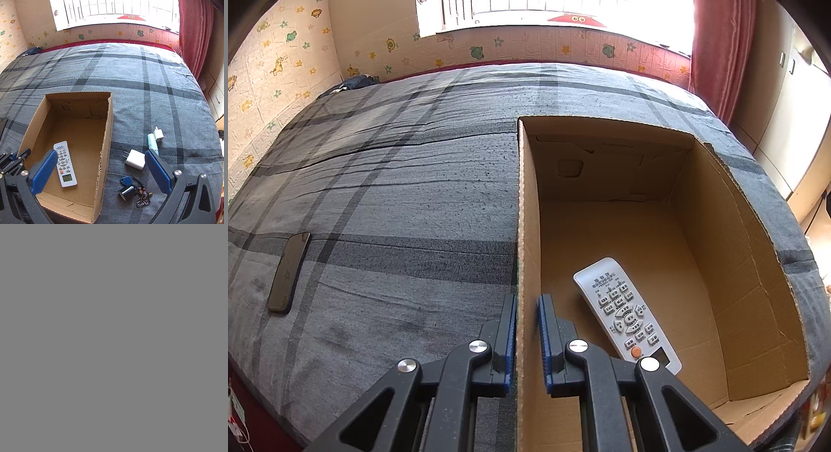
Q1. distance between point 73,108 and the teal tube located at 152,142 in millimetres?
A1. 265 mm

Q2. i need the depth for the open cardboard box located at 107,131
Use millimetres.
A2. 216 mm

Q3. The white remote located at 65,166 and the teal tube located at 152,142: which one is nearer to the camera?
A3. the white remote

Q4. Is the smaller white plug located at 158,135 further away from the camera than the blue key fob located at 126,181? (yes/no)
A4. yes

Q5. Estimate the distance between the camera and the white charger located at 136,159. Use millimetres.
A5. 252 mm

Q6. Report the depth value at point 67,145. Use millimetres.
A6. 278 mm

